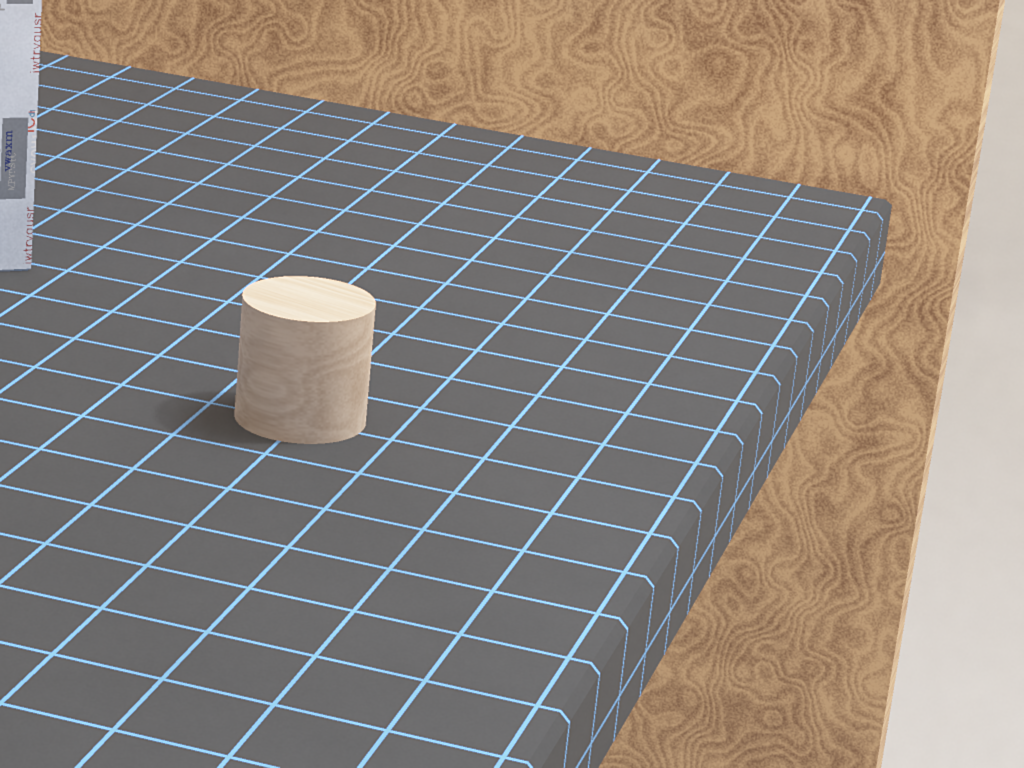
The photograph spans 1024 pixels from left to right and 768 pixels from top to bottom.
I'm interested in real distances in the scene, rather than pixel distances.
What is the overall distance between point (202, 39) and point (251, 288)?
1.440 ft

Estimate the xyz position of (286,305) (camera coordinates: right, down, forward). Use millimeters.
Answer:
(-52, -18, 657)

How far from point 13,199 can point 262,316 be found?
12.0 cm

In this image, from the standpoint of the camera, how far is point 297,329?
649 mm

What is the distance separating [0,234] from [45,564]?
17.9 centimetres

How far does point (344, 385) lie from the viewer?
2.159 feet

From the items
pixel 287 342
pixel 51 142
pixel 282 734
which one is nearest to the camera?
pixel 282 734

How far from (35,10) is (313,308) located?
12.8 cm

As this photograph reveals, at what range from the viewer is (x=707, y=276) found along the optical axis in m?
0.802

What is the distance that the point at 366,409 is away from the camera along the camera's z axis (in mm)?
671

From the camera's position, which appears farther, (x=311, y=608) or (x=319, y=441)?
(x=319, y=441)

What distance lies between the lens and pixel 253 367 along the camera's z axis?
65.7 cm

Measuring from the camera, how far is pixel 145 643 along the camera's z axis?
55.7 cm

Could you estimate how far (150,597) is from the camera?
1.891 ft

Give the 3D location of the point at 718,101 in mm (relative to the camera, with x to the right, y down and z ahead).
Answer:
(75, -102, 1037)

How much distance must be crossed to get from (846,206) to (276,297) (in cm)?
27.0

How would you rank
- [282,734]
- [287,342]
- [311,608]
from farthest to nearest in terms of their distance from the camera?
[287,342]
[311,608]
[282,734]

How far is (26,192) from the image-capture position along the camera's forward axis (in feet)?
2.435

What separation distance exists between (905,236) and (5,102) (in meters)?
0.406

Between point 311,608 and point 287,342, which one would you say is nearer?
point 311,608

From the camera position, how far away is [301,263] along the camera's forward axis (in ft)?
2.553

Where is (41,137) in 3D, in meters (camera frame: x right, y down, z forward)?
(-0.142, -0.074, 0.864)

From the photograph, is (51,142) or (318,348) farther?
(51,142)
